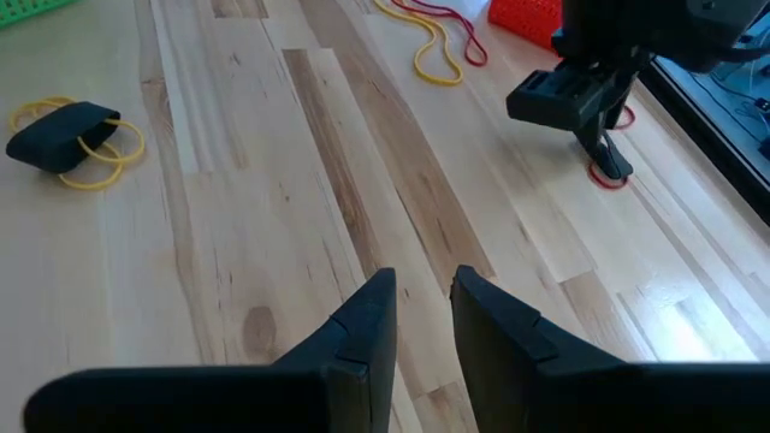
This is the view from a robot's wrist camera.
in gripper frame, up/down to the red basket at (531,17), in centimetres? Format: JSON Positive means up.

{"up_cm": 10.9}

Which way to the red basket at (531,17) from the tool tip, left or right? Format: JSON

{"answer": "right"}

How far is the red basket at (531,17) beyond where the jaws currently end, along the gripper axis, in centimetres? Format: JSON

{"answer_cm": 36.4}

